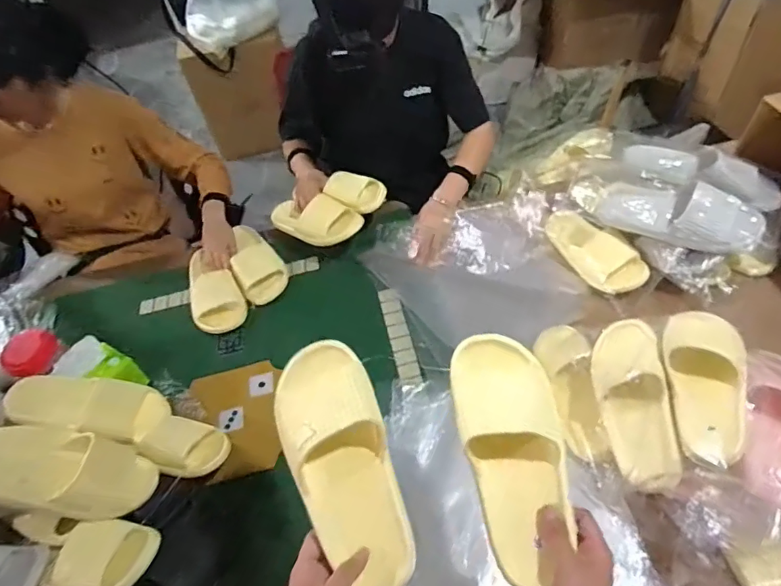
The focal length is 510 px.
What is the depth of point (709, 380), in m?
0.67
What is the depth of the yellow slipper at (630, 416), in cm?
74.5
